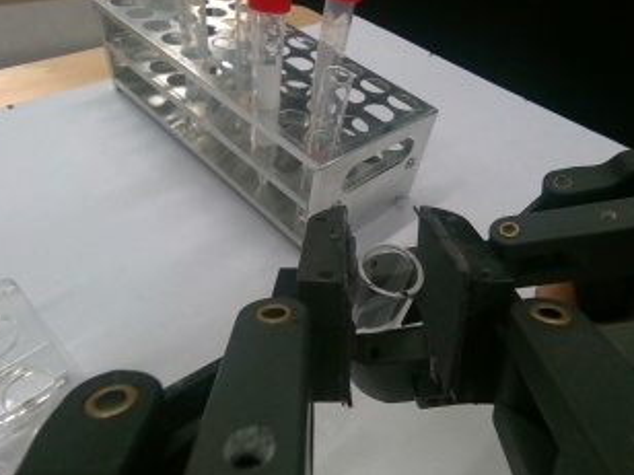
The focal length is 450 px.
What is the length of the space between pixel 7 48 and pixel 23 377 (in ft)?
7.096

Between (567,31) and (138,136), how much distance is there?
3.043ft

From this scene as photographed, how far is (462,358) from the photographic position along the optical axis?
0.267 feet

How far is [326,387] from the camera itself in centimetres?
8.5

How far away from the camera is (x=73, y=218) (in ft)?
0.909

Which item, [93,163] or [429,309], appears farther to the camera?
[93,163]

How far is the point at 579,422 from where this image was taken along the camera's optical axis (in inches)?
1.92

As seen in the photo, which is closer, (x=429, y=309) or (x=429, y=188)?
(x=429, y=309)

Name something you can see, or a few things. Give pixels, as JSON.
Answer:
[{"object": "small clear tube", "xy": [381, 290]}]

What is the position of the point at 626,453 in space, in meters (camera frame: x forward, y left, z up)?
(0.045, -0.032, -0.022)

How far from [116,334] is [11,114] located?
223mm

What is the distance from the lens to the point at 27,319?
15.1 centimetres

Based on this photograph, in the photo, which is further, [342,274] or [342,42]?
[342,42]

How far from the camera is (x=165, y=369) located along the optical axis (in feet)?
0.712

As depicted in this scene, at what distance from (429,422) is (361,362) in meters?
0.142

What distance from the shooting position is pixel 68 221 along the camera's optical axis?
0.276m

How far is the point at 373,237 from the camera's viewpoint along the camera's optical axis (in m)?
0.292

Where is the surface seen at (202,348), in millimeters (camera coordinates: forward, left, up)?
(226, 57, -56)
